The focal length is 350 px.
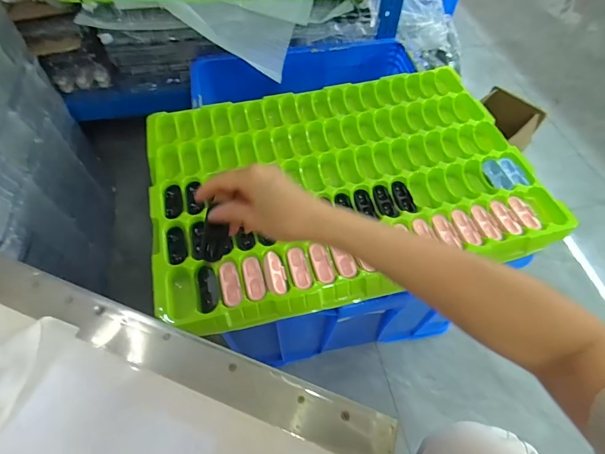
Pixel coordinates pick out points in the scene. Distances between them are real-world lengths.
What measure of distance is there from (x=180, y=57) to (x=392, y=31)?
0.500 m

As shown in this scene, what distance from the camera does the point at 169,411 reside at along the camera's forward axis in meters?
0.264

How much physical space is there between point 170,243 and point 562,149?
4.135 ft

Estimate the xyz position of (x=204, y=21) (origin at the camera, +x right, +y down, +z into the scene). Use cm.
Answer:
(-18.7, -39.2, 67.3)

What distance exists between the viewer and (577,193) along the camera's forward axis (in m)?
1.118

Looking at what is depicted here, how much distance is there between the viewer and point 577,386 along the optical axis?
0.246 meters

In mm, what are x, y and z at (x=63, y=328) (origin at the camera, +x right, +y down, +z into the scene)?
(-198, 84, 293)

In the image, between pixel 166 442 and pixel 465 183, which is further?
pixel 465 183

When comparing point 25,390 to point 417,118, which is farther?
point 417,118

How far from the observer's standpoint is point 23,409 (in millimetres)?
260

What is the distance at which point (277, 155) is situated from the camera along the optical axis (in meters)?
0.612

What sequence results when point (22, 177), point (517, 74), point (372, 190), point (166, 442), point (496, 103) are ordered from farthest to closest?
point (517, 74), point (496, 103), point (22, 177), point (372, 190), point (166, 442)

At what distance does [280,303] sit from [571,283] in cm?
89.3

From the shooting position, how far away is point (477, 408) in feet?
2.377

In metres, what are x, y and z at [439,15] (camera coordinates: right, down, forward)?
(0.366, -0.565, 0.944)

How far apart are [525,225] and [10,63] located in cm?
89.4

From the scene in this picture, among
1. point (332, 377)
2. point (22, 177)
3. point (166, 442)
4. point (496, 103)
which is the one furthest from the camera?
point (496, 103)

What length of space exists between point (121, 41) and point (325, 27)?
43.8cm

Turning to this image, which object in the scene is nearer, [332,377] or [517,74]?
[332,377]

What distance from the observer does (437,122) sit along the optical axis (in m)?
0.642

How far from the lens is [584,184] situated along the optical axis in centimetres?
108.8

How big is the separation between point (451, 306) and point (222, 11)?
688mm

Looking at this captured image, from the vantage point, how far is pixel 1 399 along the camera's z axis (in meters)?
0.261
